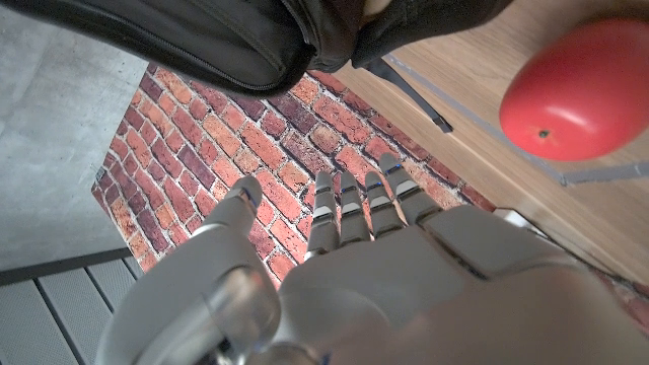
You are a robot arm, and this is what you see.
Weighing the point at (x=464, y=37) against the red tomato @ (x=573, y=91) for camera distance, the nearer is the red tomato @ (x=573, y=91).
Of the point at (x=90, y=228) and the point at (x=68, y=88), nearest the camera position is the point at (x=68, y=88).
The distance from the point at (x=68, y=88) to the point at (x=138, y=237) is 22.7 inches.
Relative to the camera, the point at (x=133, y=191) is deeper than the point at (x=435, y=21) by 27.2 inches.
